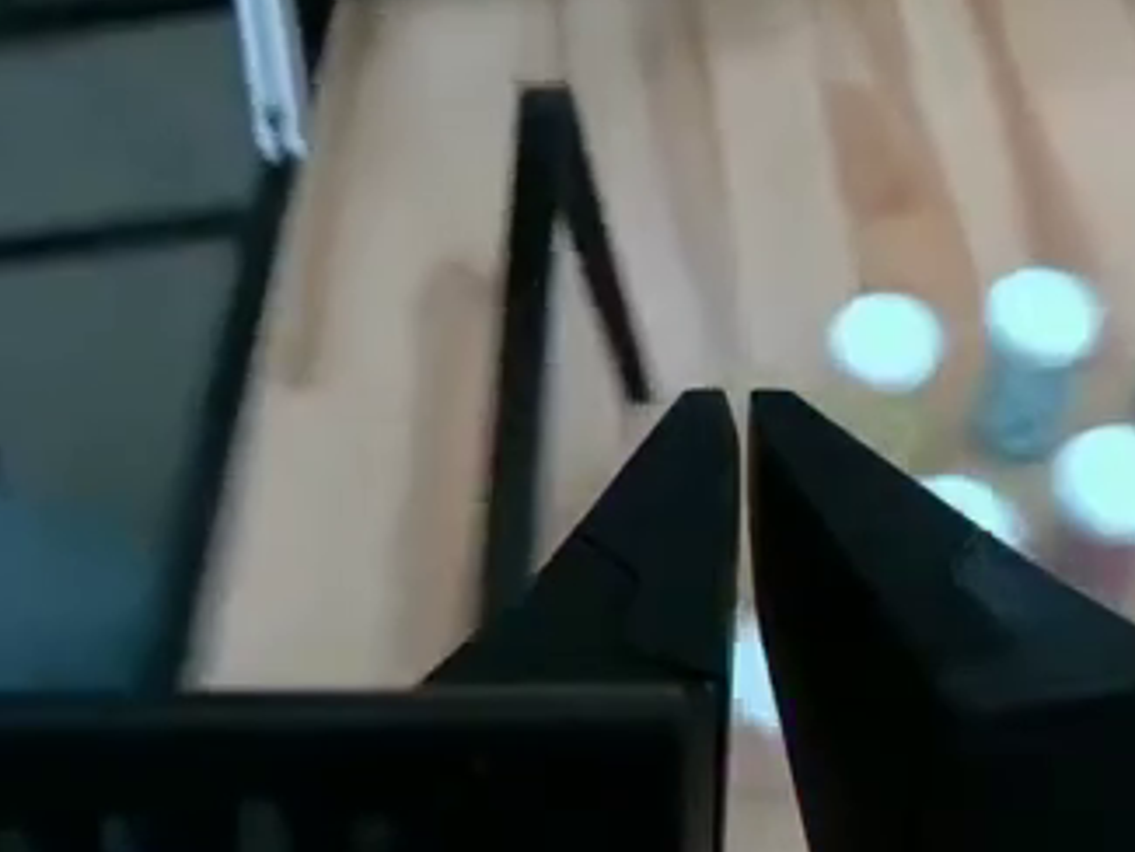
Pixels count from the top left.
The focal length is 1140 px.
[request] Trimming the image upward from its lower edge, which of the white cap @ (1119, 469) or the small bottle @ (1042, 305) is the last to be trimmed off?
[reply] The small bottle.
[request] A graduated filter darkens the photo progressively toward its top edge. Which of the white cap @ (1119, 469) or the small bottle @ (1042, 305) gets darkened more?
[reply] The small bottle.
